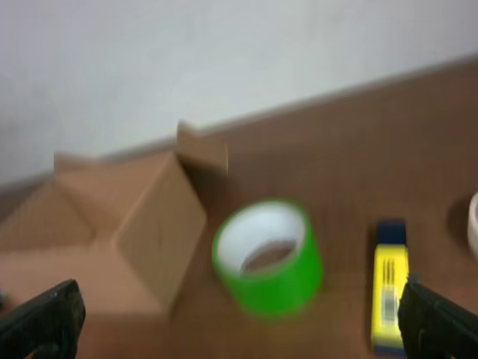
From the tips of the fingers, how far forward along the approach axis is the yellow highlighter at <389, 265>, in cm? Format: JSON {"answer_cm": 13.0}
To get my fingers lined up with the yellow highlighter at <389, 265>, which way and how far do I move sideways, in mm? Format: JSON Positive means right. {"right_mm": 115}
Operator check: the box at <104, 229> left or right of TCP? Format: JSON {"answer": "left"}
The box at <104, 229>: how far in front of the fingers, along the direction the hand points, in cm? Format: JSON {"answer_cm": 31.5}
